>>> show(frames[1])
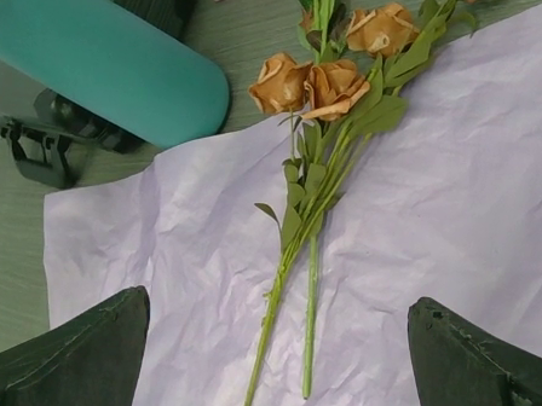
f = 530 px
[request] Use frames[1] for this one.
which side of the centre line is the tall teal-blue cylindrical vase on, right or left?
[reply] Left.
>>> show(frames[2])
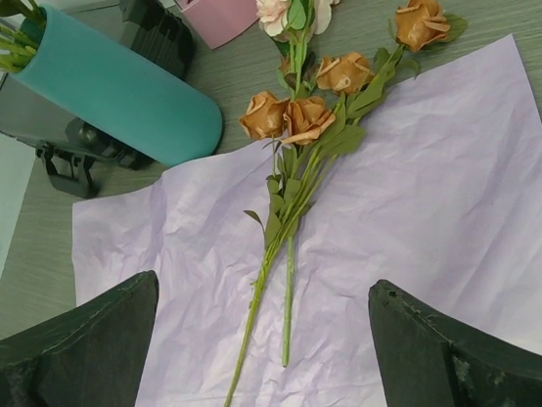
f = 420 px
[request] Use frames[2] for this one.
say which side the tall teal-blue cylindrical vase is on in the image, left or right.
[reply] Left.
